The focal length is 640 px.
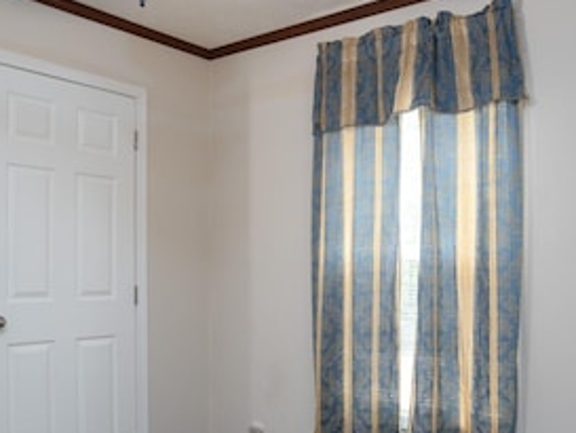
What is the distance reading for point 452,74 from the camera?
9.27ft

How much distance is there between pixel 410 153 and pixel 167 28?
1.55m

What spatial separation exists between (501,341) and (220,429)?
1933 mm

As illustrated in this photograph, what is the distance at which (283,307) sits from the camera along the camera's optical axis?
3.50 meters

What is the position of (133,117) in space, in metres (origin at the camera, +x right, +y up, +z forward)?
(-0.79, 0.51, 3.56)

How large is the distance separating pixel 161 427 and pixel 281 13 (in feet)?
7.55

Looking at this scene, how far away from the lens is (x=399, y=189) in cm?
297

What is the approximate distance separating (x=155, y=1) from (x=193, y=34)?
0.47 meters

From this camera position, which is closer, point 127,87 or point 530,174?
point 530,174

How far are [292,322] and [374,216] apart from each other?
0.82 m

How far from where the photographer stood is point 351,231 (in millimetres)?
3111

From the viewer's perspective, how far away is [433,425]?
8.90 feet

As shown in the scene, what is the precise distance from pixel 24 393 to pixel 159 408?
77cm

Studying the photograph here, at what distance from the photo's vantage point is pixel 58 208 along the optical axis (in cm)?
321

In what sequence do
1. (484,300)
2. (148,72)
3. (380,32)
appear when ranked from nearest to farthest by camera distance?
(484,300) → (380,32) → (148,72)

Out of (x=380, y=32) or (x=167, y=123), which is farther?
(x=167, y=123)

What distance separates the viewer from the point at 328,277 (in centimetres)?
317

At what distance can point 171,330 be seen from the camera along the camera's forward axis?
3673 mm

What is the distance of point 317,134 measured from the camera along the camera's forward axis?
10.9 feet

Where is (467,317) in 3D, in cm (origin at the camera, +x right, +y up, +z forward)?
(78, -44, 267)

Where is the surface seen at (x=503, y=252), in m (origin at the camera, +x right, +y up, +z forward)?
(0.90, -0.15, 2.57)

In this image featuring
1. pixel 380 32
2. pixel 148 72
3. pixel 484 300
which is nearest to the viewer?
pixel 484 300
